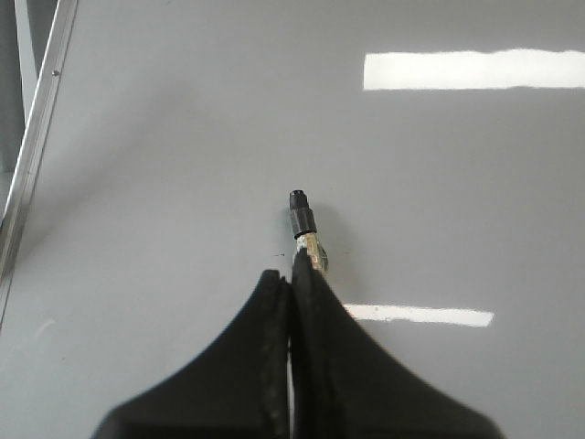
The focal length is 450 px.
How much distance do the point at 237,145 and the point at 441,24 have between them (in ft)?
0.814

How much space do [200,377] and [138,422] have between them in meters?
0.016

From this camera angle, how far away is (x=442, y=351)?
36.4cm

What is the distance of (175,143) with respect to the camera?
43.0 centimetres

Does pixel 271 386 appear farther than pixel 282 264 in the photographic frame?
No

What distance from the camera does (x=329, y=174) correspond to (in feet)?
1.364

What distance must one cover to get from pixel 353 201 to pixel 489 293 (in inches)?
5.38

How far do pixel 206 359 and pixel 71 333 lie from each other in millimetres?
354

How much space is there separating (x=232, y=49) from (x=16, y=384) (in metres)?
0.357

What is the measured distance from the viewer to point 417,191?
408 mm

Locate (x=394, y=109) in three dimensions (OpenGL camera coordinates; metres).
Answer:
(0.098, 0.087, -0.436)

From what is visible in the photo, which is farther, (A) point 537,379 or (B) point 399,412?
(A) point 537,379

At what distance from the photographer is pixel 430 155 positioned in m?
0.420

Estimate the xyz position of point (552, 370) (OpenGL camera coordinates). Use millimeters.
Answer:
(205, -136, -358)

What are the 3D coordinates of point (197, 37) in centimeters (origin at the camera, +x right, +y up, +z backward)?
(-9.9, 16.7, -46.8)

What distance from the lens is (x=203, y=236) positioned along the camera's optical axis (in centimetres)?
40.0

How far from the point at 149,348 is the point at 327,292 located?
311 millimetres

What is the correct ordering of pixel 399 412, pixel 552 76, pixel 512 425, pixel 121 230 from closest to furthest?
pixel 399 412 → pixel 512 425 → pixel 121 230 → pixel 552 76

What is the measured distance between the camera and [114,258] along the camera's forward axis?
0.395 metres

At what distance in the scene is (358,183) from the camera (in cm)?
41.2

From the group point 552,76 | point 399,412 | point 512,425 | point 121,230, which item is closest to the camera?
point 399,412

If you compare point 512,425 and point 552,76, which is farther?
point 552,76

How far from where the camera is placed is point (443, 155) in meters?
0.419
